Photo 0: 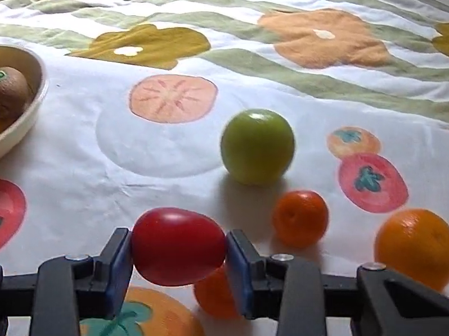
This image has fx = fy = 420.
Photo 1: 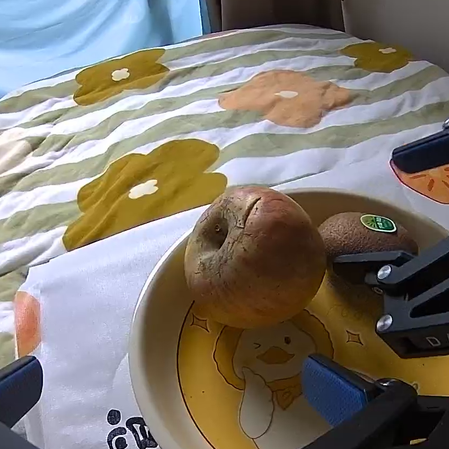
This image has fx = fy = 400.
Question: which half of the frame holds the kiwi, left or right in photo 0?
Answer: Left.

